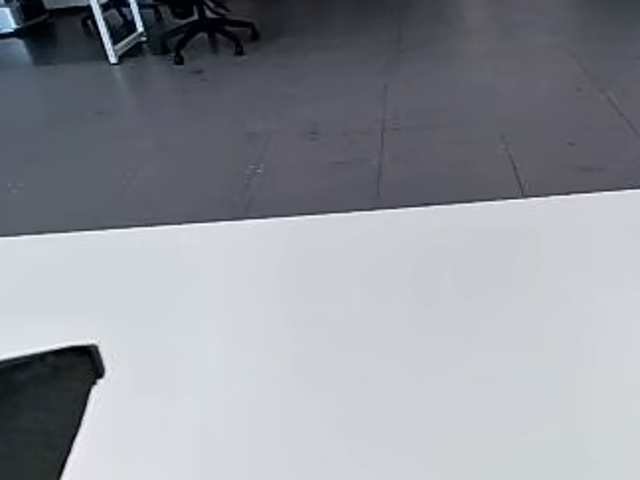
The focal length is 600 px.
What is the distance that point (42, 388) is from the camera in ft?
0.308

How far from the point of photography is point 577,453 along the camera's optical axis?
0.798ft

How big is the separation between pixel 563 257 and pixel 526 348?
3.80 inches

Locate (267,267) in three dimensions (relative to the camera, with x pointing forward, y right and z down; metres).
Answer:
(0.437, -0.036, 0.020)

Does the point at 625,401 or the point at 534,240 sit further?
the point at 534,240

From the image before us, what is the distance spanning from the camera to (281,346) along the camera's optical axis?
1.184 ft

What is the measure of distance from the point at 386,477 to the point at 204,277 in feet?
0.738

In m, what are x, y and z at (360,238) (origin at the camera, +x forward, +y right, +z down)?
(0.447, 0.030, -0.001)

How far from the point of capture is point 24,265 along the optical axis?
19.34 inches

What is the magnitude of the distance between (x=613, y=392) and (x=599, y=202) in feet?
0.641

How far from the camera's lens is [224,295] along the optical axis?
0.418 metres

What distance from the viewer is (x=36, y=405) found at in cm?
9.2

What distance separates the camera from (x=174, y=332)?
1.290 feet

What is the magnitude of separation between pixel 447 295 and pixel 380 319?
0.150ft

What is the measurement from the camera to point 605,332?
1.015 feet

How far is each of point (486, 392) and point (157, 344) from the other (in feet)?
0.678

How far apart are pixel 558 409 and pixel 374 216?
23.6cm

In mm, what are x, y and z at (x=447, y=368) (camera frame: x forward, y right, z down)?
(314, 68, 69)

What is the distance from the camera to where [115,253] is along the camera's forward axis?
0.487m
